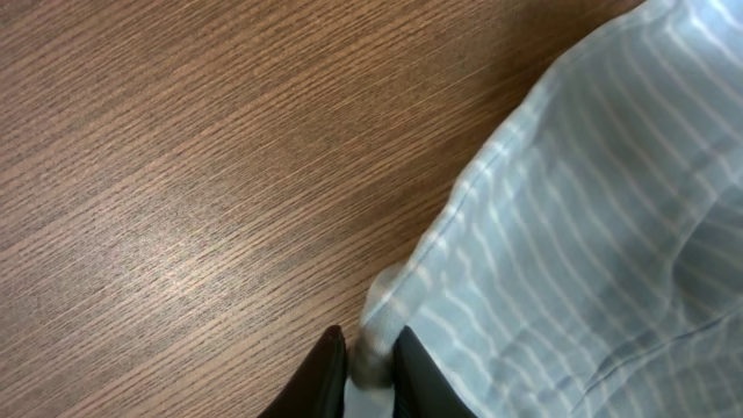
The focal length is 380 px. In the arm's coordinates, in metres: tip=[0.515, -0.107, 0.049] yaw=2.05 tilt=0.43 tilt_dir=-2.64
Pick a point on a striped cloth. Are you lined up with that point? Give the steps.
Striped cloth: at (563, 292)
Where the gripper would land: (371, 290)
Offset right in the picture ~ 0.076 m
Offset up in the picture ~ 0.001 m
Picture right, in the arm's axes = (cos(yaw), sin(yaw)) = (cos(2.05), sin(2.05)) = (-0.461, 0.887)
Picture up, in the arm's axes = (-sin(yaw), cos(yaw)) = (-0.887, -0.461)
Move = offset right * picture right + offset up * picture up = 0.076 * (-0.461, 0.887) + 0.001 * (-0.887, -0.461) = (-0.036, 0.067) m
Goal = tip + move = (0.515, -0.107) + (-0.036, 0.067) = (0.479, -0.040) m
Distance to move = sqrt((-0.036)**2 + 0.067**2) = 0.076 m
Lined up (within 0.02 m)? 0.076 >= 0.02, so no
